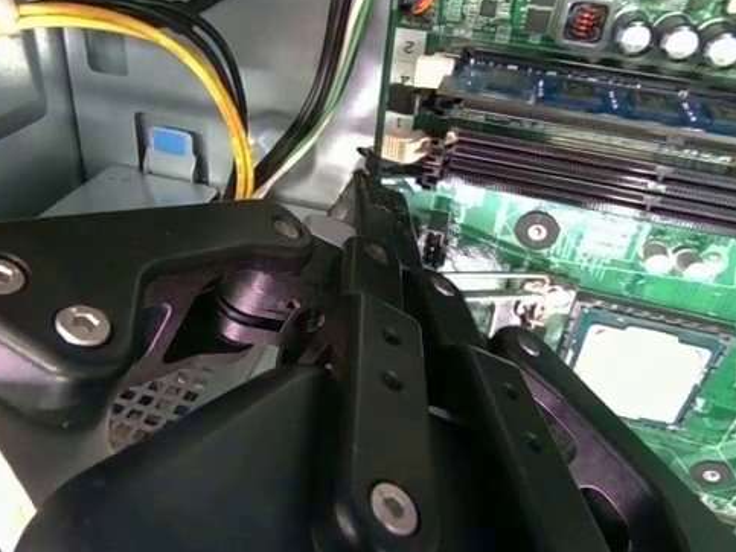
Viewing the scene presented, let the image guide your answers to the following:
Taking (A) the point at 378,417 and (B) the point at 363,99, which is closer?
(A) the point at 378,417

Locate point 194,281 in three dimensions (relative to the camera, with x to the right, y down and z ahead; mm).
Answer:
(-28, 1, 97)

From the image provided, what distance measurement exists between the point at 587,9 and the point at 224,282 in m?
0.098

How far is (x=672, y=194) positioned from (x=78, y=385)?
143mm

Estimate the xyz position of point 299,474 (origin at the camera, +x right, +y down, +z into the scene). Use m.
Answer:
(-0.008, 0.023, 0.072)

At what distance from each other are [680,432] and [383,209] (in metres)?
0.126

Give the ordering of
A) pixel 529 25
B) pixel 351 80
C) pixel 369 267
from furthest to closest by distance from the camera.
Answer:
pixel 351 80, pixel 529 25, pixel 369 267

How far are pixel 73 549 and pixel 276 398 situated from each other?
3.3 cm

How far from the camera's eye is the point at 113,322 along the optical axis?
0.073 meters

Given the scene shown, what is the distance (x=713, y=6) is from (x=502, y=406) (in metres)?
0.103

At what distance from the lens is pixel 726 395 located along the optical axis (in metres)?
0.189

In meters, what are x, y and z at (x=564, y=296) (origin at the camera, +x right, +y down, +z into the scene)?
(0.057, 0.006, 0.180)

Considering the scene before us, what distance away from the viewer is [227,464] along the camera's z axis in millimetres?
68

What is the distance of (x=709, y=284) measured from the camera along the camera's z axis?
17.1 cm

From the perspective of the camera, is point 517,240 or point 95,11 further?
point 517,240

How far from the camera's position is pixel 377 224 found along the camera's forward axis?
0.142 m

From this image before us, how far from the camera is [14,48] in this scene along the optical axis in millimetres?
167

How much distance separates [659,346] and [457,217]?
6.7 centimetres

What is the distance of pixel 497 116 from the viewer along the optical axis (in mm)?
157

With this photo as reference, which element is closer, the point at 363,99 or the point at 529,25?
the point at 529,25

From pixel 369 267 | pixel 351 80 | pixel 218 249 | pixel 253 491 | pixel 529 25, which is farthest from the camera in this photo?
pixel 351 80

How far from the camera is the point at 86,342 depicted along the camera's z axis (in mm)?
68

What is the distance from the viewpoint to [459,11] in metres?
0.146
